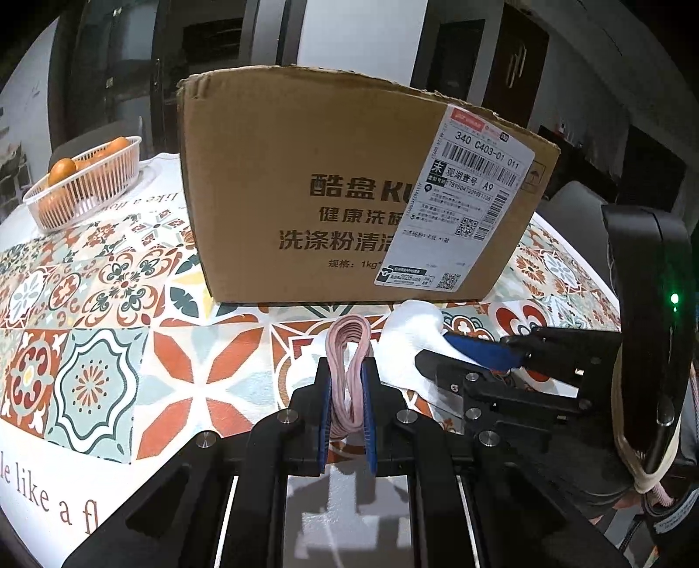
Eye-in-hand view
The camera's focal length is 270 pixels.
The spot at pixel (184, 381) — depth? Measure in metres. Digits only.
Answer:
0.136
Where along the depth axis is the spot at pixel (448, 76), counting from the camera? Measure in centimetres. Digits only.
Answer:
212.4
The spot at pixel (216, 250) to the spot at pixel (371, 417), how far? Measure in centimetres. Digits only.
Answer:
12.4
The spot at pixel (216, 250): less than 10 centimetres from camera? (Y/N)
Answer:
N
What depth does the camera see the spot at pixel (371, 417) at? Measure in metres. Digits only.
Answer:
0.083
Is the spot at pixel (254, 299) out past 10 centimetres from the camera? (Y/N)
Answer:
Y
